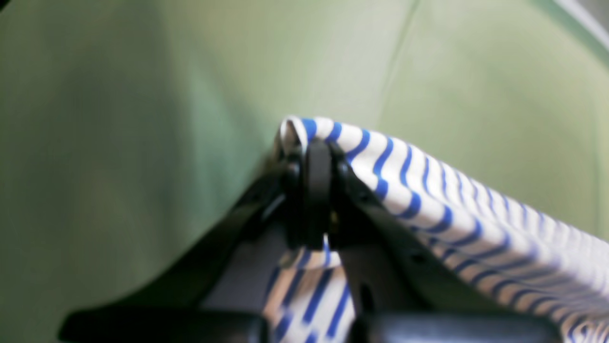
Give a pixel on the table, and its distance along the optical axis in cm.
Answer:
(118, 142), 17.4 cm

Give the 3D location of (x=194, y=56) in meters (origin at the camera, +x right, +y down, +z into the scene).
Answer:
(-0.092, -0.094, 0.207)

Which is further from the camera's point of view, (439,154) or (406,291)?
(439,154)

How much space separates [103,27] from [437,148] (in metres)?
0.289

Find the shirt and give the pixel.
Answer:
[428, 200]

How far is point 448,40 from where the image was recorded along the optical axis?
0.274 meters

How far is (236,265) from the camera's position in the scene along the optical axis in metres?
0.063

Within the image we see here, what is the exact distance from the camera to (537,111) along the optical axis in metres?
0.265

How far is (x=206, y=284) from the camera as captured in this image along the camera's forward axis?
0.176ft

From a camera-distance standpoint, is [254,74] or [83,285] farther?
[254,74]

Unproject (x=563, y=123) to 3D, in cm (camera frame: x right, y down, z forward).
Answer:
(26.6, -5.4, 26.7)

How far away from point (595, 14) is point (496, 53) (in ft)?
0.788

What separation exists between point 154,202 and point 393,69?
0.228m

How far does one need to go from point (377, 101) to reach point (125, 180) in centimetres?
20.2

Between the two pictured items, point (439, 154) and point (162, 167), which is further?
point (439, 154)

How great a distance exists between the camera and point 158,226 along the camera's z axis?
162mm

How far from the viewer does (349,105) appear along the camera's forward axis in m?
0.222

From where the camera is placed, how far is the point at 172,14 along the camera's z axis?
215mm

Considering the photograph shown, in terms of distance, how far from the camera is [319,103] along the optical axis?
0.216 m
